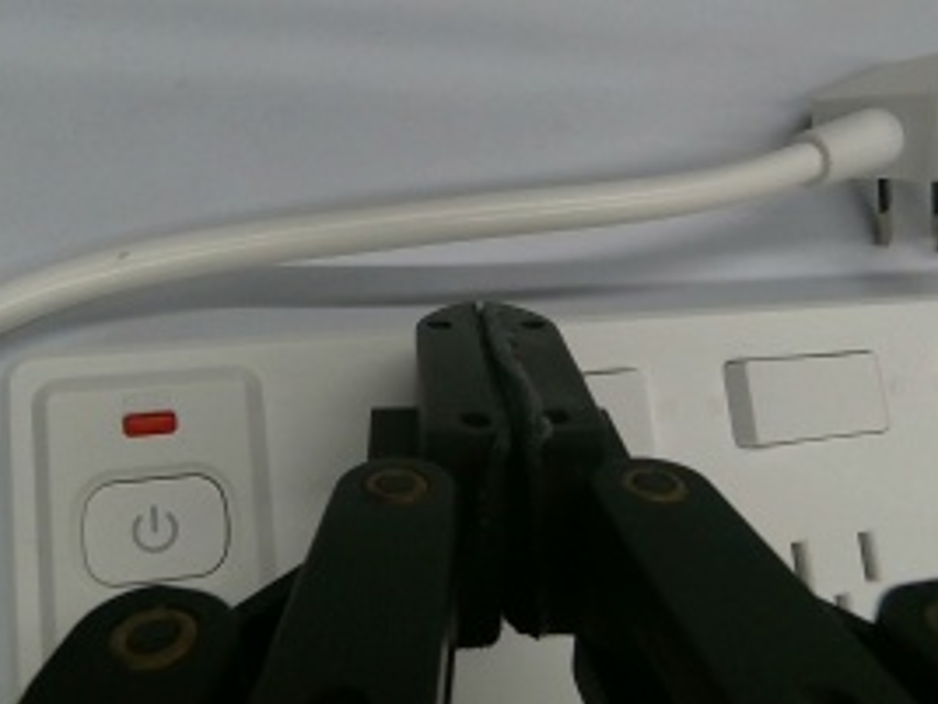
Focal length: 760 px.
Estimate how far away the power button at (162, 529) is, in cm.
9.2
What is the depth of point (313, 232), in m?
0.123
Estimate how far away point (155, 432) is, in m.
0.100
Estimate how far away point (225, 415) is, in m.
0.103
